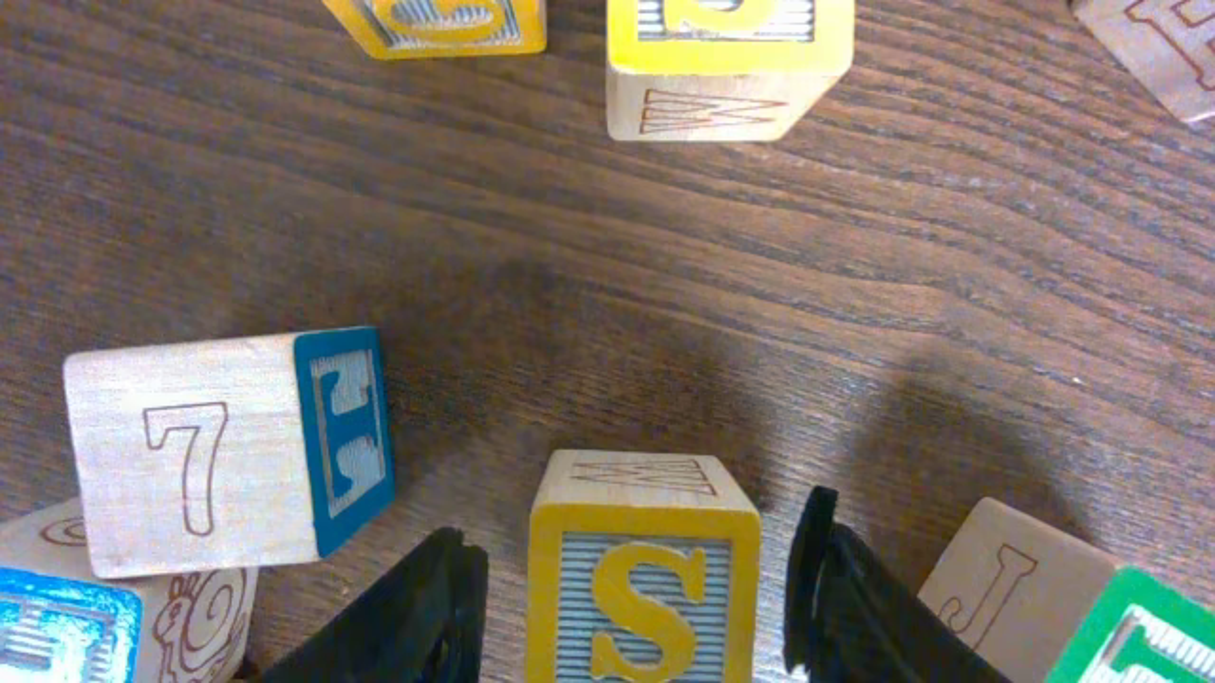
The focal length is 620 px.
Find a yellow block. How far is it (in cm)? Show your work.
Pixel: (642, 549)
Endpoints: (528, 566), (758, 571)
Apparent span = sqrt((758 - 528)^2 + (571 - 566)^2) = 230 px
Physical span ≈ 3.0 cm
Depth = focal length * physical span / apparent span = 620 * 3.0 / 230 = 8.1 cm
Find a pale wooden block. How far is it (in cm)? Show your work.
Pixel: (230, 429)
Endpoints: (221, 342), (241, 567)
Apparent span = sqrt((241 - 221)^2 + (567 - 342)^2) = 226 px
Physical span ≈ 3.0 cm
Depth = focal length * physical span / apparent span = 620 * 3.0 / 226 = 8.2 cm
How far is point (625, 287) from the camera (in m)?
0.109
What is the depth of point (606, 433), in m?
0.110
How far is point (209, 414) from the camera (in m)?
0.079
